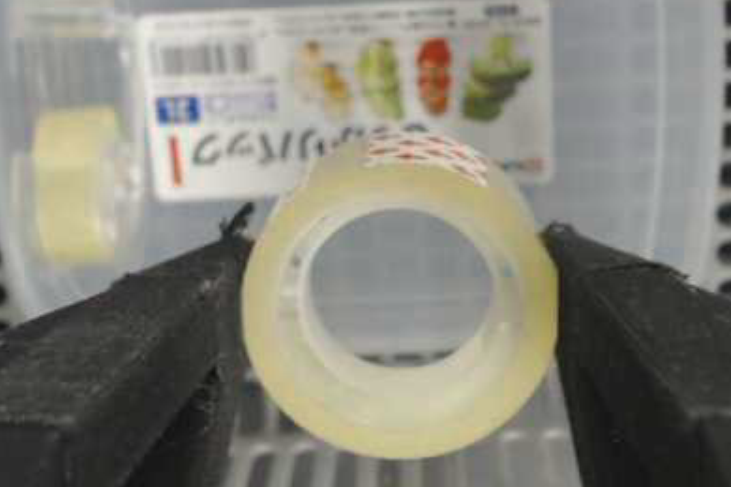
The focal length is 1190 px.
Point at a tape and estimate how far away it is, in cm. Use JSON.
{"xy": [75, 143], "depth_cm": 30.6}
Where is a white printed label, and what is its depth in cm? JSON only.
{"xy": [259, 90], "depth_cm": 33.1}
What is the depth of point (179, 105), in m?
0.331
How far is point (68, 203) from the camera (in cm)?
30.5
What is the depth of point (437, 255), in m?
0.356
